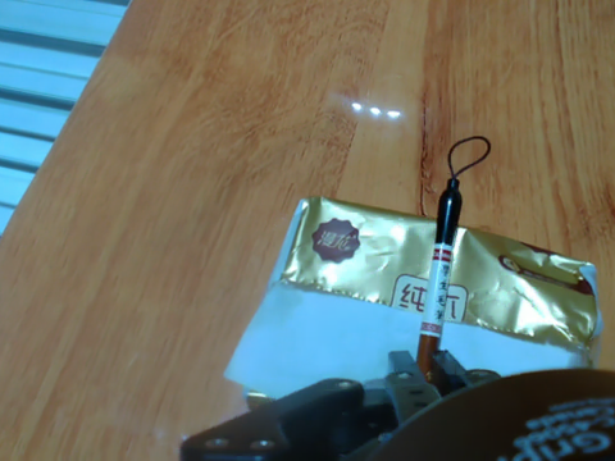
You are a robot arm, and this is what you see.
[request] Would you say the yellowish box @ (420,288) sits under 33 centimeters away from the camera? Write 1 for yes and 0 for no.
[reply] 1
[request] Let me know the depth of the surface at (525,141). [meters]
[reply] about 0.307 meters
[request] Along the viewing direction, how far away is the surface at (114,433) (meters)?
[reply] about 0.259 meters
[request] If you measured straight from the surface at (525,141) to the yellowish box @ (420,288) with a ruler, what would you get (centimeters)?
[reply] about 13.2 centimeters
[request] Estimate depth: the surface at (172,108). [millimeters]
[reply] about 339 millimeters
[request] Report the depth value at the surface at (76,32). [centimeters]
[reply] about 37.8 centimeters
